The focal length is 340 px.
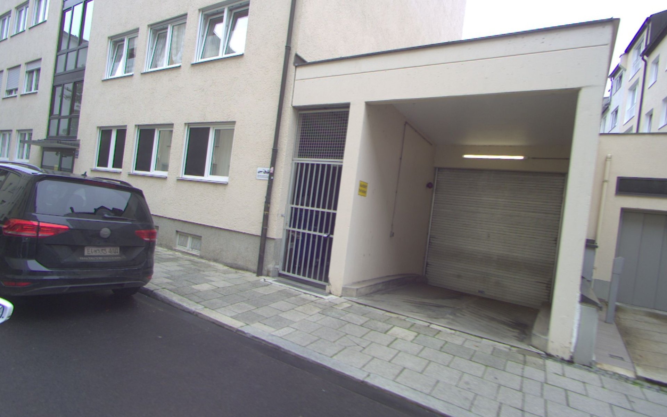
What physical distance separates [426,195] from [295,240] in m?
3.97

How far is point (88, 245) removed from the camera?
12.9 feet

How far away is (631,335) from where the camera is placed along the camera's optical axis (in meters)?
5.31

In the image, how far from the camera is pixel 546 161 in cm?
834

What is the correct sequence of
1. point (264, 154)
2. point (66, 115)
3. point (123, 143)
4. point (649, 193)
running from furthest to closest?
1. point (66, 115)
2. point (123, 143)
3. point (649, 193)
4. point (264, 154)

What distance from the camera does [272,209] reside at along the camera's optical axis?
6840 mm

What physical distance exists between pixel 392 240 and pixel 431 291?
1.43 meters

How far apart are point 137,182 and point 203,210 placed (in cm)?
290

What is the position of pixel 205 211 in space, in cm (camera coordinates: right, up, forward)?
(-298, 14, 790)

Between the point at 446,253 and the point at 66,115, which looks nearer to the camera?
the point at 446,253

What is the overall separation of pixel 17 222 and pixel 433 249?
28.9 feet

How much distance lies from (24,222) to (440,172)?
8.97 meters

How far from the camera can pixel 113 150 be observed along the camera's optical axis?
1042 cm

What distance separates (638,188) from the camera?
25.8 feet

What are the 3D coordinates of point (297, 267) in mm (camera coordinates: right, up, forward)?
(-902, -1149, 8226)

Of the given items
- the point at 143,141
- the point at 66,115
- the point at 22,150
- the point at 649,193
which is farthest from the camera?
the point at 22,150

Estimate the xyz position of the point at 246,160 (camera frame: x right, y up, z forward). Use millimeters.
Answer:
(-1890, 1169, 7294)

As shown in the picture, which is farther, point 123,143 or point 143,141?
point 123,143

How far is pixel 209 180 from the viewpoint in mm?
8059

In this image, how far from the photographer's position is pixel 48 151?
12.8 metres

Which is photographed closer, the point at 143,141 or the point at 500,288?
the point at 500,288

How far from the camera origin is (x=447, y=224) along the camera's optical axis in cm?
967

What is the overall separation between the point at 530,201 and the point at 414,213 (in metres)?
2.91
